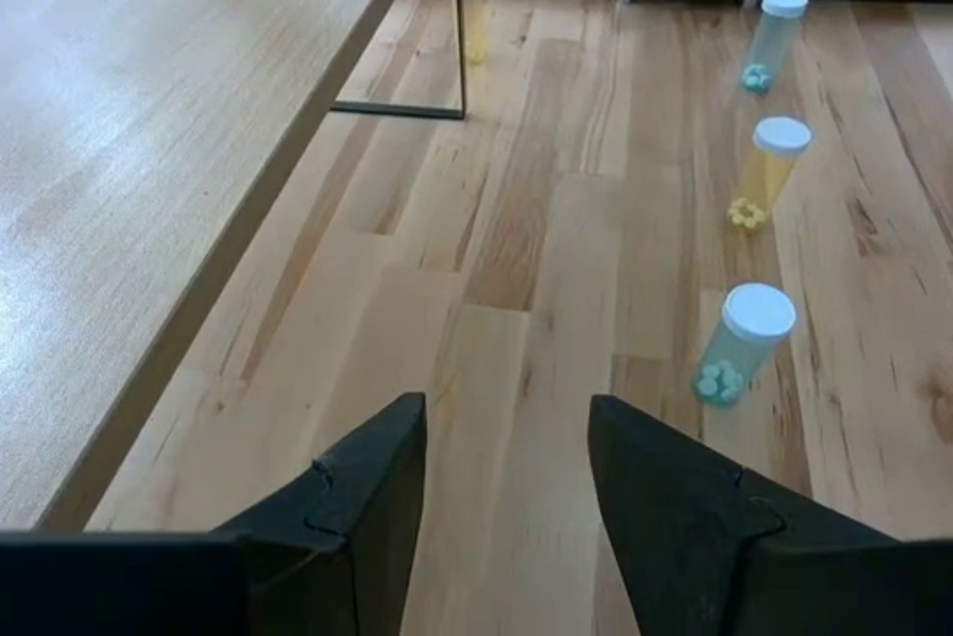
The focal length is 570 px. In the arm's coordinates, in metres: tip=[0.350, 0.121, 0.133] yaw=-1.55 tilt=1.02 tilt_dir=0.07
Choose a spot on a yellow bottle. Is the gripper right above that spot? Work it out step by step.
Yellow bottle: pixel (782, 135)
Where the gripper would land: (520, 608)
Offset right in the image ≈ 0.147 m
Offset up in the image ≈ 0.204 m
Image right, in the arm's axes = (cos(yaw), sin(yaw)) = (cos(-1.55), sin(-1.55)) = (0.021, -1.000)
Image up, in the arm's axes = (-sin(yaw), cos(yaw)) = (1.000, 0.021)
Move = offset right · image right + offset up · image up = 0.147 · (0.021, -1.000) + 0.204 · (1.000, 0.021) = (0.207, -0.143) m
New position = tip + move = (0.350, 0.121) + (0.207, -0.143) = (0.557, -0.022) m
Distance to move = √(0.207² + (-0.143)²) = 0.252 m
Lined up (within 0.02 m)? 0.252 ≥ 0.02, so no
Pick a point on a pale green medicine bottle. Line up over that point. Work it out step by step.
Pale green medicine bottle: pixel (757, 310)
Where the gripper would land: (520, 608)
Offset right in the image ≈ 0.101 m
Offset up in the image ≈ 0.093 m
Image right, in the arm's axes = (cos(yaw), sin(yaw)) = (cos(-1.55), sin(-1.55)) = (0.021, -1.000)
Image up, in the arm's axes = (-sin(yaw), cos(yaw)) = (1.000, 0.021)
Move = offset right · image right + offset up · image up = 0.101 · (0.021, -1.000) + 0.093 · (1.000, 0.021) = (0.095, -0.099) m
New position = tip + move = (0.350, 0.121) + (0.095, -0.099) = (0.445, 0.022) m
Distance to move = √(0.095² + (-0.099)²) = 0.137 m
Lined up to begin with (within 0.02 m)? 0.137 ≥ 0.02, so no
